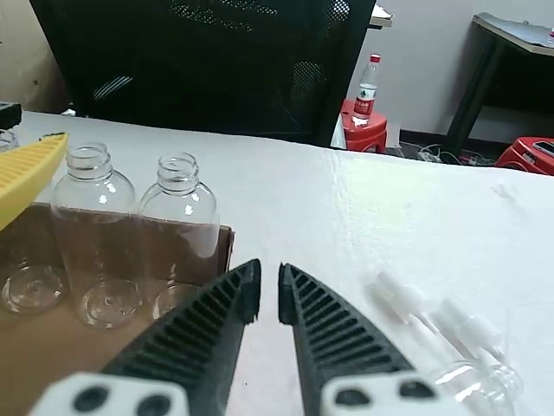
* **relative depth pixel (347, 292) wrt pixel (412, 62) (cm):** -142.3
